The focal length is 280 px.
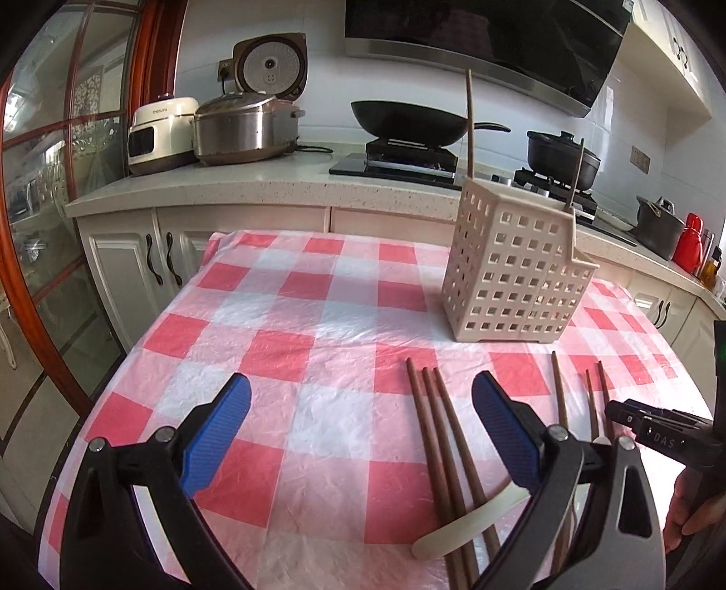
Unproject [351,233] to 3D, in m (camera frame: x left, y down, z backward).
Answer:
(0.017, -0.112, -0.470)

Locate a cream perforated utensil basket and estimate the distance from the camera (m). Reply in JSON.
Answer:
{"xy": [515, 268], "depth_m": 0.218}

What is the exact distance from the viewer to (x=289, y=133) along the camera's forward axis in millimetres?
672

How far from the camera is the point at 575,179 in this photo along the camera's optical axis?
241mm

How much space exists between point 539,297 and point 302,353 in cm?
23.4

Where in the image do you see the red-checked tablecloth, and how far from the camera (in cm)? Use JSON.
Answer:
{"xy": [318, 327], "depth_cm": 27.0}

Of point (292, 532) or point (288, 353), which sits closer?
point (292, 532)

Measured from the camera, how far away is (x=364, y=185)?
1.326 feet

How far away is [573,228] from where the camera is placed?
18.9 centimetres

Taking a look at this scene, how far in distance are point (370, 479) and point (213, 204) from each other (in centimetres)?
49.1

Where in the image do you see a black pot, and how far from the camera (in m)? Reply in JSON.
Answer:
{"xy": [563, 159], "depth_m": 0.525}

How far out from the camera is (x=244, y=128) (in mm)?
539

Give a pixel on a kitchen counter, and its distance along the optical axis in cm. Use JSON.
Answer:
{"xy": [227, 186], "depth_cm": 40.9}

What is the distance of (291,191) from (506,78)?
0.856 metres

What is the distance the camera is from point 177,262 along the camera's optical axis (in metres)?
0.519

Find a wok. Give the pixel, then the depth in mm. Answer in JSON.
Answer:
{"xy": [409, 120], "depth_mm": 519}

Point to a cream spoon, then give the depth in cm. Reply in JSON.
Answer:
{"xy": [468, 529], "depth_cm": 11.7}

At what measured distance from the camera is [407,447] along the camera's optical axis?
17.2 centimetres

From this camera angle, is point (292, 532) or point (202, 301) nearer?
point (292, 532)

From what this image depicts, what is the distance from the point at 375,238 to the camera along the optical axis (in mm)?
468

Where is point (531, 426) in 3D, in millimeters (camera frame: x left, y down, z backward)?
(-54, 40, -70)

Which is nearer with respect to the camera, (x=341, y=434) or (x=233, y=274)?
(x=341, y=434)

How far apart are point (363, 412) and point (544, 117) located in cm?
119.1
